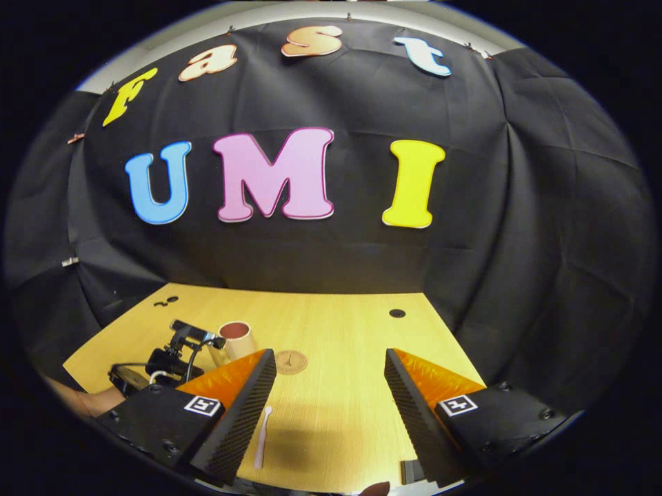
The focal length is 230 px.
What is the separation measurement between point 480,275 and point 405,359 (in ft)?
2.663

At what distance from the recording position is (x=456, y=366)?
374mm

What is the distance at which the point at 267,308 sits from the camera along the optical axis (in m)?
0.675

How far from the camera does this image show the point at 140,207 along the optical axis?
586 millimetres

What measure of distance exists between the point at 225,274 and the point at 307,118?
0.654 metres

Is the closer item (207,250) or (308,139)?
(308,139)

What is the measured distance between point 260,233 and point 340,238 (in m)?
0.255

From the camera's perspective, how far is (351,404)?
314 mm

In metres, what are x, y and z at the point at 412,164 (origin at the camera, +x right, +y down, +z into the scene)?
(0.243, -0.280, 0.585)

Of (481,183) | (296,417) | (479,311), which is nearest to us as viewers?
(296,417)

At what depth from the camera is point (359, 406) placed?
307 mm

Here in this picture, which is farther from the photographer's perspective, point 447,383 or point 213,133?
point 213,133

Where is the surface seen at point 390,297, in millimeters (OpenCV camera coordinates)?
(211, 198, 743)

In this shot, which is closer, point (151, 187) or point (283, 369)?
point (283, 369)

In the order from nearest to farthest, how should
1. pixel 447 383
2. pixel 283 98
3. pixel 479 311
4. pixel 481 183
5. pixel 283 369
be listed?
pixel 447 383, pixel 283 369, pixel 283 98, pixel 481 183, pixel 479 311

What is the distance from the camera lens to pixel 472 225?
0.660 m

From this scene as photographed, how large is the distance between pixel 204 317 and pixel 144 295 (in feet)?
1.675

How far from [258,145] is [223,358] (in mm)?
649

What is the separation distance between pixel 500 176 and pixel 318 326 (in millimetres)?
850

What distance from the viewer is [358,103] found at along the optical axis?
516 millimetres

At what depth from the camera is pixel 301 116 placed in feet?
1.732

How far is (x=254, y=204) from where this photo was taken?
632 mm

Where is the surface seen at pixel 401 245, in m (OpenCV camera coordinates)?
(0.228, -0.010, 0.692)
